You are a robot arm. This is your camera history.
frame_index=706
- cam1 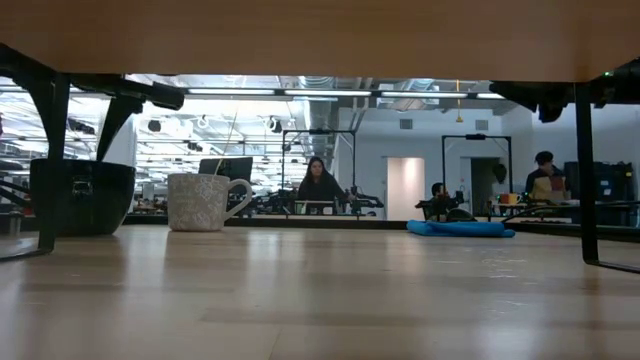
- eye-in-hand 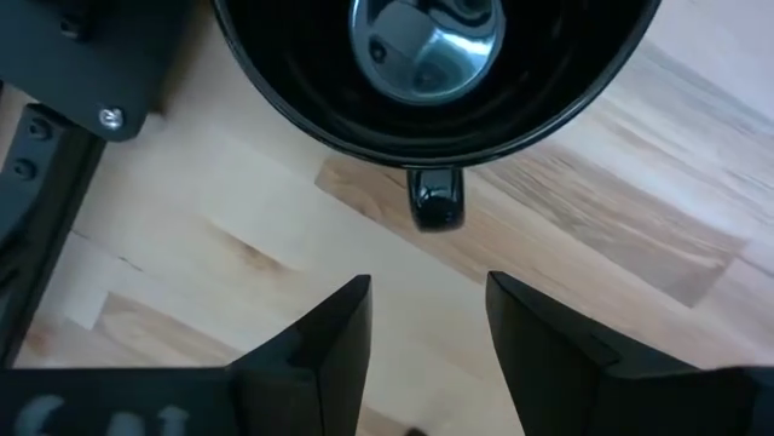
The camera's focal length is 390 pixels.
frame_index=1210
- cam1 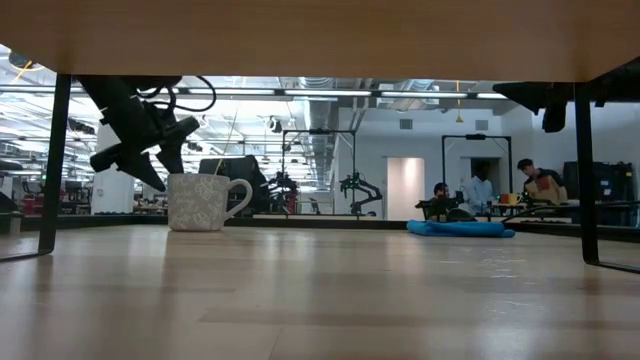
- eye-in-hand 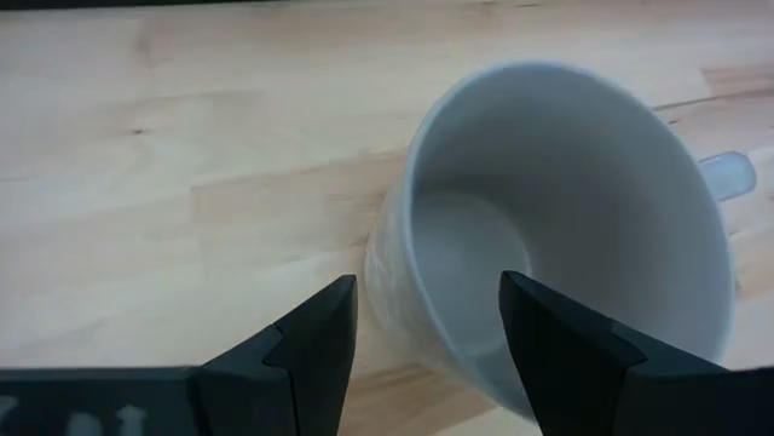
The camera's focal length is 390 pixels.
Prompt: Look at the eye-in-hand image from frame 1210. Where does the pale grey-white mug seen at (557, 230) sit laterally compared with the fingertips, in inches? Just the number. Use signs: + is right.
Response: 2.6

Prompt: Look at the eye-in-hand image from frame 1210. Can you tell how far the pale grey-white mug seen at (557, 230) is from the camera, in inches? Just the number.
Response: 7.0

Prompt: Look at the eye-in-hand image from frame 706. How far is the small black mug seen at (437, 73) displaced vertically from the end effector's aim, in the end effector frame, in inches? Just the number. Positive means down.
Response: -2.3

